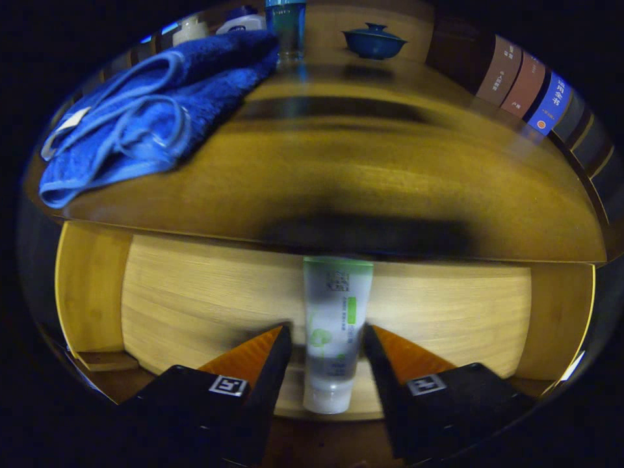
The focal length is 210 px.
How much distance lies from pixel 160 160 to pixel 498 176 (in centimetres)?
14.2

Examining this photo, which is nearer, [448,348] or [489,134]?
[489,134]

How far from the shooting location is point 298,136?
72 millimetres

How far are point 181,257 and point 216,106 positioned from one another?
15.9 cm

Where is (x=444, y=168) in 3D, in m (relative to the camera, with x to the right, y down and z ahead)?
(0.048, -0.029, 0.064)

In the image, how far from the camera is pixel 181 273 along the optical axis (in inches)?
6.61

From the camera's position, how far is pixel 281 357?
108mm

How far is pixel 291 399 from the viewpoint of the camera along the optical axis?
130 millimetres

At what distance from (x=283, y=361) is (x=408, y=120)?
0.543 ft

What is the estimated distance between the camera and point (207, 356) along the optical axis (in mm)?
145

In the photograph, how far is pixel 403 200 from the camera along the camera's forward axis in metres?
0.059

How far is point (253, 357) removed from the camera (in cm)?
9.2

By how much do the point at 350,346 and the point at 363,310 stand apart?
1.22 inches

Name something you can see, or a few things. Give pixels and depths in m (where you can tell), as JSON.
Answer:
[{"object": "drawer", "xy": [194, 305], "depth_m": 0.159}, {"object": "blue lidded bowl", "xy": [374, 41]}, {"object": "crumpled blue towel", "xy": [148, 117]}, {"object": "blue bottle", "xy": [285, 26]}]

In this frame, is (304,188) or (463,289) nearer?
(304,188)

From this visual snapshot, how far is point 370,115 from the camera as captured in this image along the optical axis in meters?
0.078

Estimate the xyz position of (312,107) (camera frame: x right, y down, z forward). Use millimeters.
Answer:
(-1, -67, 82)
